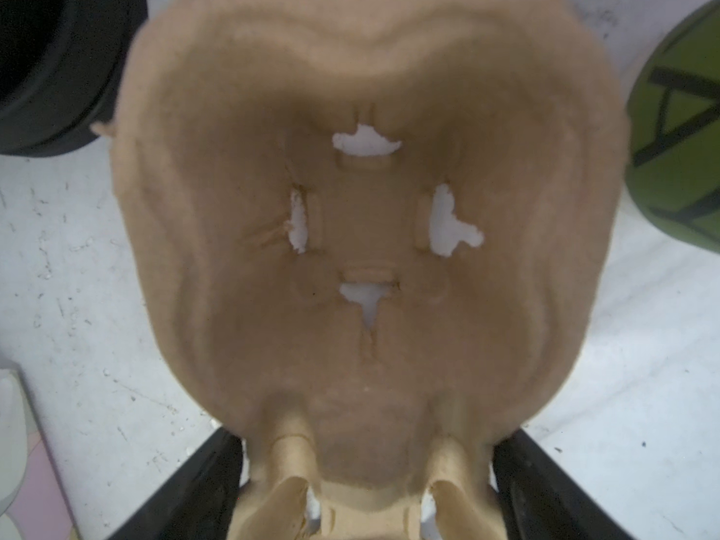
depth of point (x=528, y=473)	7.5 centimeters
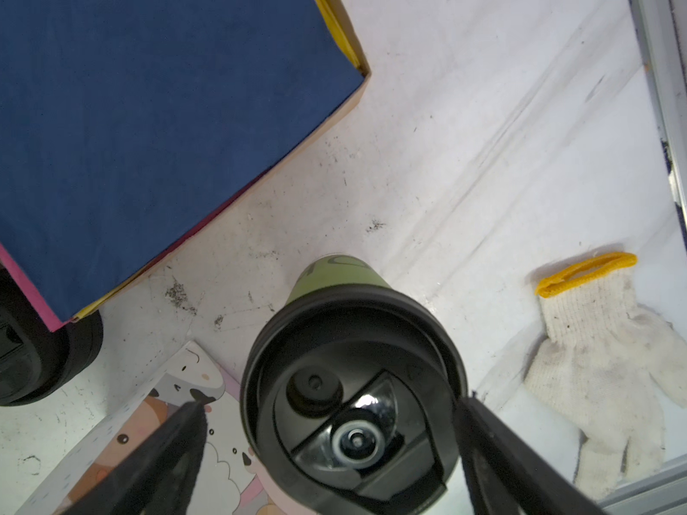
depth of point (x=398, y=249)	21.5 centimeters
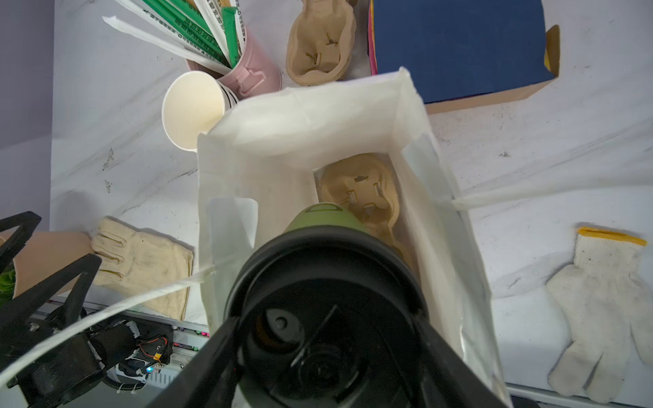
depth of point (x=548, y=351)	31.2 centimeters
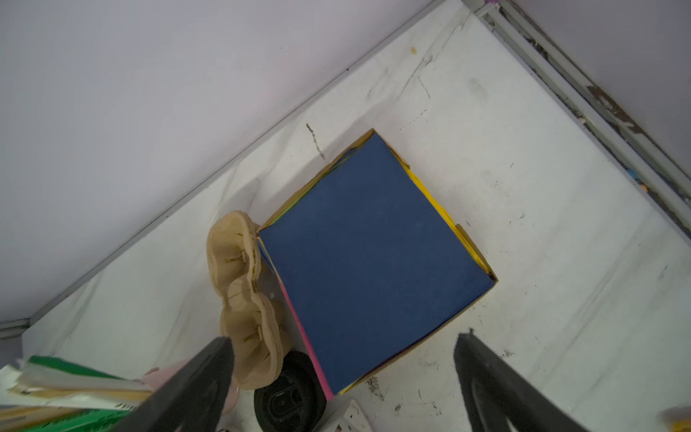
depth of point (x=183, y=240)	44.8 centimeters
